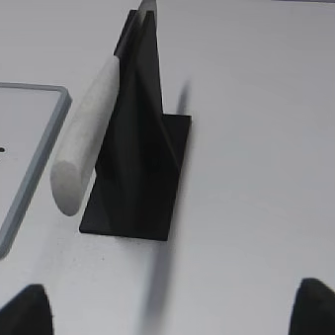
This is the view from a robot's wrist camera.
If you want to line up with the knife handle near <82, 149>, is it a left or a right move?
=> The knife handle near <82, 149> lies to the gripper's left.
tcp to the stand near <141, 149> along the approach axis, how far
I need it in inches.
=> The remaining forward travel before the fingers are even with the stand near <141, 149> is 12.0 inches.
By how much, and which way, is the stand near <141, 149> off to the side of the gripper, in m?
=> The lateral move that lines the hand up with the stand near <141, 149> is 0.021 meters left.
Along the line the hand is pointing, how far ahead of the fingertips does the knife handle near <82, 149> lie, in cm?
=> The approach-axis offset between the TCP and the knife handle near <82, 149> is 17.5 centimeters.
